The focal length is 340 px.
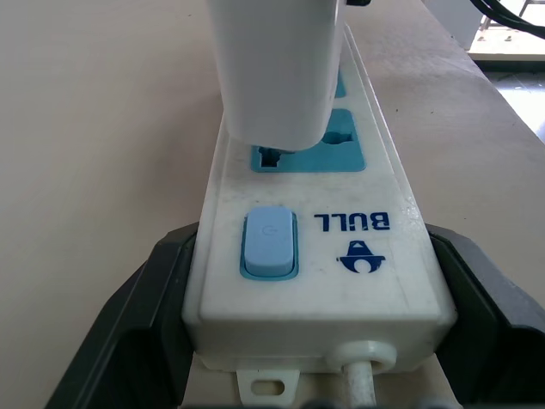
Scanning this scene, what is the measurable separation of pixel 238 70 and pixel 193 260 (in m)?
0.04

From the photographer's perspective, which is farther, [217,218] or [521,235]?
[521,235]

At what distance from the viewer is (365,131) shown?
0.11 meters

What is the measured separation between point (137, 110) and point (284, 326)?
155 millimetres

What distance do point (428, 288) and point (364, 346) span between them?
1.9 cm

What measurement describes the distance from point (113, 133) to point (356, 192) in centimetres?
13.1

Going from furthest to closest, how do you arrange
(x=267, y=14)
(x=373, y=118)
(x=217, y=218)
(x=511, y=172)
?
1. (x=511, y=172)
2. (x=373, y=118)
3. (x=217, y=218)
4. (x=267, y=14)

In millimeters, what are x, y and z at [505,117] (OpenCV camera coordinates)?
(123, -46, 178)

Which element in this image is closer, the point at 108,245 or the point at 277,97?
the point at 277,97

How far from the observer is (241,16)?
0.06 m

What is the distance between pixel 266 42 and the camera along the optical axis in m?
0.07

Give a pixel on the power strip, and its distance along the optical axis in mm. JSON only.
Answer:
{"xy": [319, 247], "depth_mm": 80}

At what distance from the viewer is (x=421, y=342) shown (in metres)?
0.07

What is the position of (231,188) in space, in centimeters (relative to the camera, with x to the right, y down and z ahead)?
(-1.2, -0.5, 9.7)

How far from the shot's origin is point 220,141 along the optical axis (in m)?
0.12

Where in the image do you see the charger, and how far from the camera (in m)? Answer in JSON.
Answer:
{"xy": [276, 68], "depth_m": 0.069}

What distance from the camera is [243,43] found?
66mm

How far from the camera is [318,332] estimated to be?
0.07m

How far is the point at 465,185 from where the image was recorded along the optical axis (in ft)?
0.47
